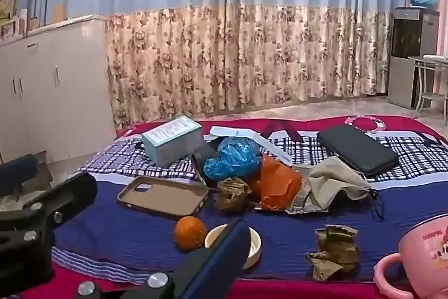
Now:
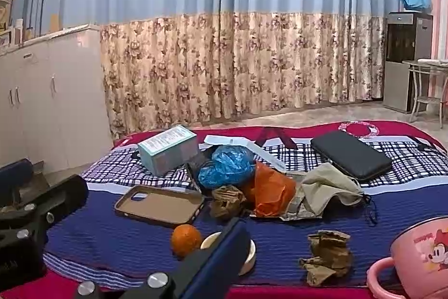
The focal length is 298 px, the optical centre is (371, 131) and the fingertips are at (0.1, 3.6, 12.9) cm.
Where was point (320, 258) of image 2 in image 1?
[326, 253]
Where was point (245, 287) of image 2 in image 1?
[250, 281]
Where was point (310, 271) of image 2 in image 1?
[317, 266]
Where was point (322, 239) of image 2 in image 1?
[330, 234]
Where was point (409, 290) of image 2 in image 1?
[416, 286]
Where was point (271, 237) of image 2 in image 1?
[277, 230]
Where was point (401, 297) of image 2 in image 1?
[408, 294]
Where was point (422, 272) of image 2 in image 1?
[431, 269]
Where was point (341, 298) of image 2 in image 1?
[348, 293]
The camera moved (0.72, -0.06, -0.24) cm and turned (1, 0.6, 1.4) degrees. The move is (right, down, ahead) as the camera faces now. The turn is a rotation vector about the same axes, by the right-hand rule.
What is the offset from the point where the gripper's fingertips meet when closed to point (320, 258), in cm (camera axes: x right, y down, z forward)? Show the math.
Match in image 1: (326, 253)
Lens distortion: too large to triangulate
Depth ≈ 28.0 cm
Right of the camera ≈ -5.2 cm
Down from the camera ≈ 12.9 cm
From the fingertips = (right, down, depth) - fingertips = (-5.2, 12.9, 28.0) - (0.1, 3.6, 12.9) = (-5.3, 9.3, 15.1) cm
Between the fingers? no
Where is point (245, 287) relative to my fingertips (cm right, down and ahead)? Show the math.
Match in image 1: (250, 281)
Lens distortion: too large to triangulate
Depth ≈ 23.9 cm
Right of the camera ≈ -12.1 cm
Down from the camera ≈ 14.9 cm
From the fingertips = (right, down, depth) - fingertips = (-12.1, 14.9, 23.9) - (0.1, 3.6, 12.9) = (-12.2, 11.3, 11.0) cm
Between the fingers? no
